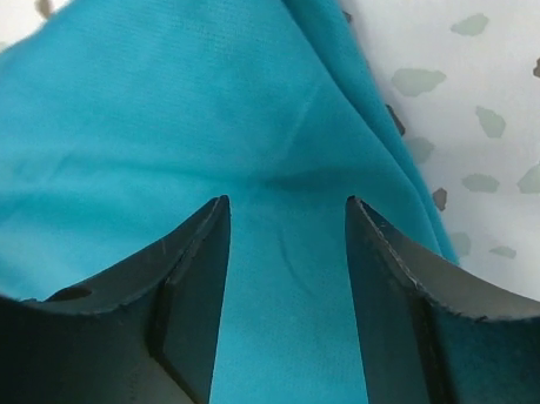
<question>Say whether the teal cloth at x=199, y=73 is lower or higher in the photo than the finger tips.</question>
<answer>Higher.</answer>
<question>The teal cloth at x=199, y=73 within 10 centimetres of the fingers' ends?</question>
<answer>Yes.</answer>
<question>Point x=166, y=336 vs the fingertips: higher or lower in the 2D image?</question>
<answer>Lower.</answer>
